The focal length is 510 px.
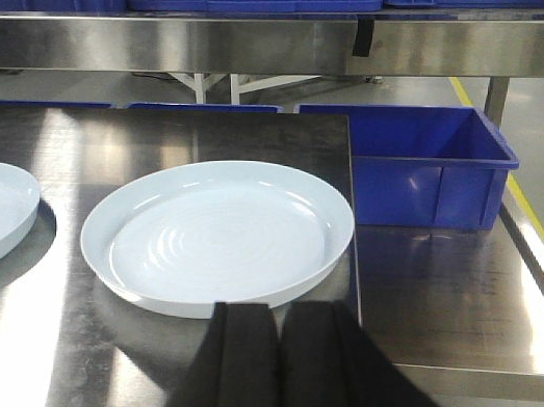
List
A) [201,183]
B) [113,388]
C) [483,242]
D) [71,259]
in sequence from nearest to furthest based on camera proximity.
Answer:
[113,388]
[71,259]
[201,183]
[483,242]

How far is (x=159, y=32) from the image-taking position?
56.3cm

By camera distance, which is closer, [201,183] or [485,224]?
[201,183]

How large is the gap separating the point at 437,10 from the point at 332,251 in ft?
1.491

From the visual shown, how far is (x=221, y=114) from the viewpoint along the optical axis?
0.605 metres

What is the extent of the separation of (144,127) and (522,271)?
76.6 centimetres

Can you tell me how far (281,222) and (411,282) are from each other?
63.8 cm

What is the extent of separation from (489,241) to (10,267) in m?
0.927

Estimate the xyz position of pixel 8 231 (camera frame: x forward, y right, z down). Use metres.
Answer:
(0.353, -0.178, 0.019)

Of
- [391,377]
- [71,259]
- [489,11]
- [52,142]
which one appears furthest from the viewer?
[489,11]

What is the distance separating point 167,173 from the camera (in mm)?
424

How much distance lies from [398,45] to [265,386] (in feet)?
1.693

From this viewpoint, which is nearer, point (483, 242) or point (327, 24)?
point (327, 24)

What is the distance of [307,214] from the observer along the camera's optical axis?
0.392 meters

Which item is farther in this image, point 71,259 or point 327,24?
point 327,24

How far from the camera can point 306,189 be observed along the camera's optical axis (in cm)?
40.5

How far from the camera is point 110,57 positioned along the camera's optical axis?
1.914 ft

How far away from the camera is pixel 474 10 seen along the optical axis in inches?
25.36

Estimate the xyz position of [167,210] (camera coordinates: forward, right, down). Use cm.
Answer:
(40.4, -8.1, 0.5)

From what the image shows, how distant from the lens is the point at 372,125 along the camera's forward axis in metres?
1.098

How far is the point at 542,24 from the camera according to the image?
517 millimetres

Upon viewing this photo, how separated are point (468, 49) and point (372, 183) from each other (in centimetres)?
51.0

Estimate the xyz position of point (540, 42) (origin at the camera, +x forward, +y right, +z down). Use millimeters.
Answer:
(526, 273, -165)
